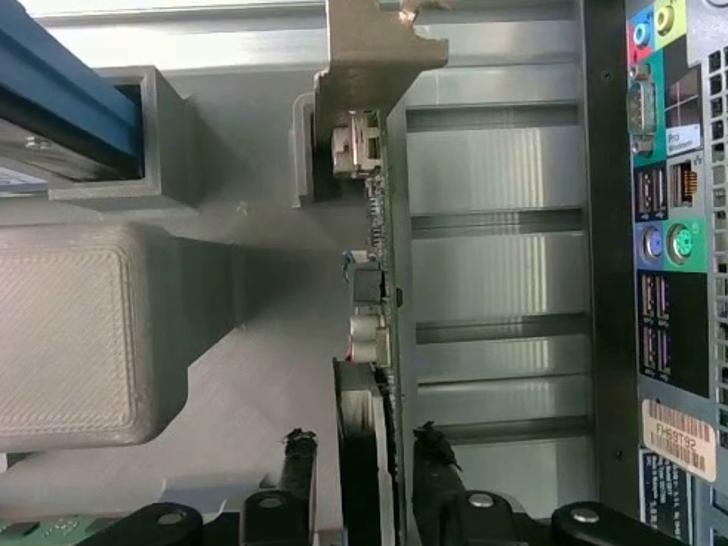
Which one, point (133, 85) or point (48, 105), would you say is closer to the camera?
point (48, 105)

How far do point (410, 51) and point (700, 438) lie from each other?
152 mm

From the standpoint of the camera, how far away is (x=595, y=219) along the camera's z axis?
20.5 centimetres

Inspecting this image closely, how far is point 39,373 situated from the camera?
2.69 inches

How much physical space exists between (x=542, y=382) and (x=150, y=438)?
0.180 m

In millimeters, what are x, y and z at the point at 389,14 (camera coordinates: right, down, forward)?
(4, -40, 90)

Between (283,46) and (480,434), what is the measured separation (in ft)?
0.535

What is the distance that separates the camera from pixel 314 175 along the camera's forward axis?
18.4 centimetres

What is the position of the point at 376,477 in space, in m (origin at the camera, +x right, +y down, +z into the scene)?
(0.003, 0.048, 0.137)

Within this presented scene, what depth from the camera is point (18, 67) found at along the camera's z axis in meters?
0.103

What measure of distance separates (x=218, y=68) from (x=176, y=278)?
0.153 meters

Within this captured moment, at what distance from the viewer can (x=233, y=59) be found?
21.3cm

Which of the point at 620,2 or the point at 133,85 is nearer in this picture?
the point at 133,85

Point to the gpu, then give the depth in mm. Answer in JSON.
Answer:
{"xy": [364, 523], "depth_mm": 138}

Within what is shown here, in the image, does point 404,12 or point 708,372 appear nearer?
point 404,12

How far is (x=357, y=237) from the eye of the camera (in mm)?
212

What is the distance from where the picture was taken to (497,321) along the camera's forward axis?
0.222 meters

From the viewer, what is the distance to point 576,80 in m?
0.217
